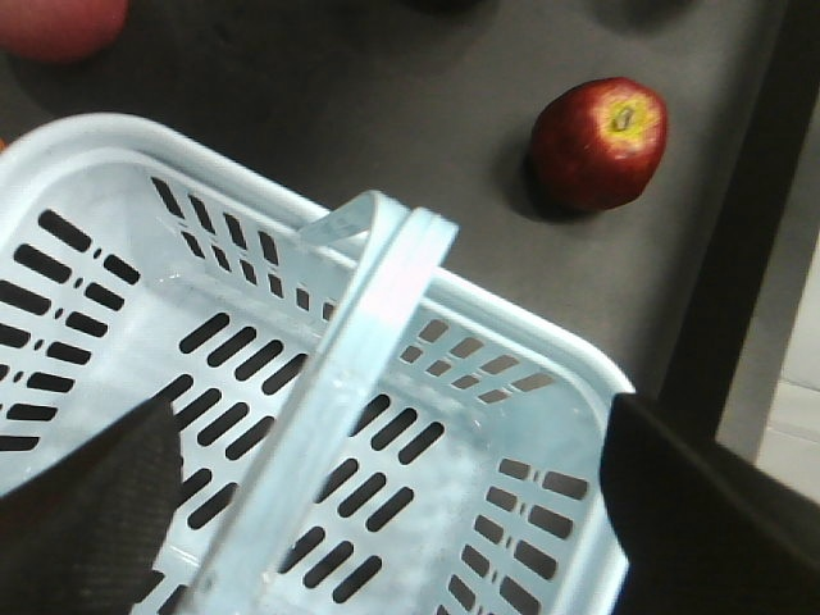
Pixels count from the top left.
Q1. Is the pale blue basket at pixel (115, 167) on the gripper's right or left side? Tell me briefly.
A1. I'm going with left.

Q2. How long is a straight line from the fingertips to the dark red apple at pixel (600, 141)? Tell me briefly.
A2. 276 millimeters from the fingertips.

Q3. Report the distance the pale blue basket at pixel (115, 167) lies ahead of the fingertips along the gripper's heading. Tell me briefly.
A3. Close to 160 millimeters.

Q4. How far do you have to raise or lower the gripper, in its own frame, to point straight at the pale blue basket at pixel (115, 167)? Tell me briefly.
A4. You need 19 millimeters up.

